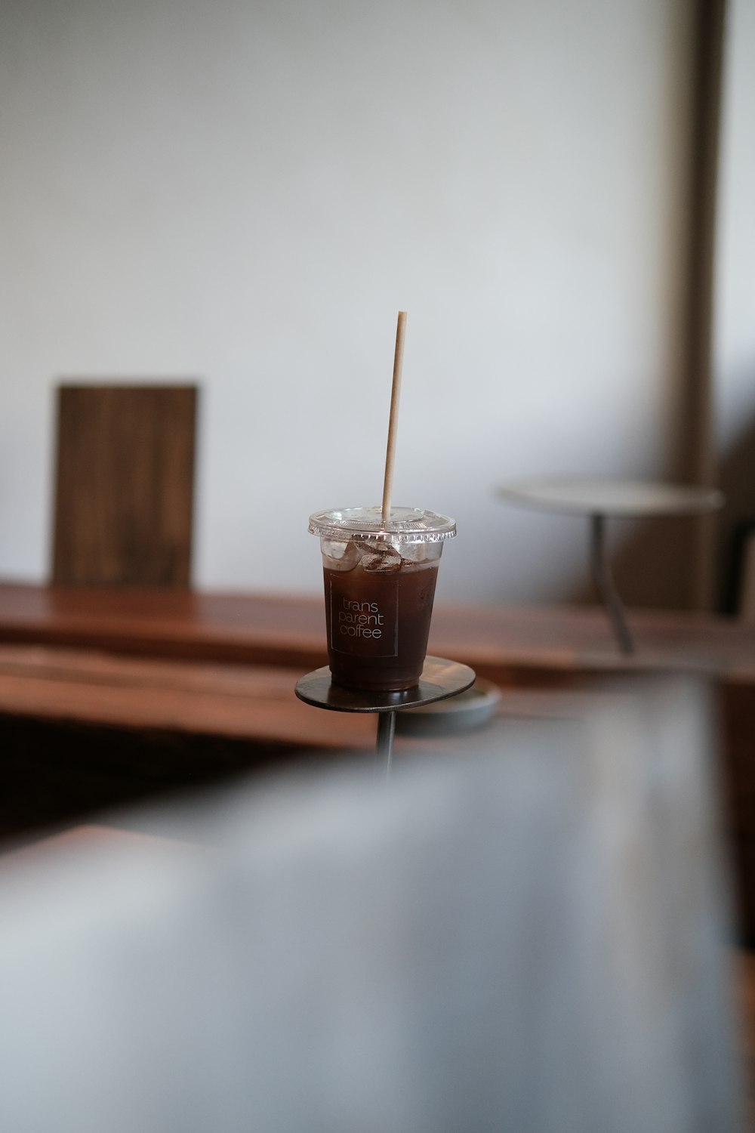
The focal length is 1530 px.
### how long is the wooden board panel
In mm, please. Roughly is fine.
About 302 millimeters

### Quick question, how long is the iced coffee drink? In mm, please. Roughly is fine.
About 117 millimeters

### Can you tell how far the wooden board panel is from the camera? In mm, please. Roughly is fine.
About 2315 millimeters

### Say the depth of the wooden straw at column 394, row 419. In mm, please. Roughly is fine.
About 933 millimeters

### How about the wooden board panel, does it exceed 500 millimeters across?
Nope

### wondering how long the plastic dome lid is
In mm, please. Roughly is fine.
About 94 millimeters

